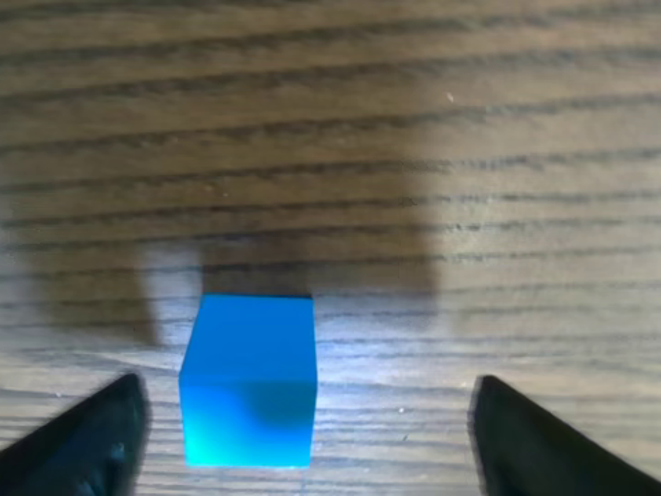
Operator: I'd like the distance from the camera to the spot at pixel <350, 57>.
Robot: Approximately 85 mm
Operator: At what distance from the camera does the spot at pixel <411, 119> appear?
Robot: Approximately 92 mm
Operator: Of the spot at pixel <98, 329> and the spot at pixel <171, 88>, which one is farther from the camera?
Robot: The spot at pixel <98, 329>
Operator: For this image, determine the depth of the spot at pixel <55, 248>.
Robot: Approximately 97 mm
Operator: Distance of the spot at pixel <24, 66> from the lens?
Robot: Approximately 80 mm
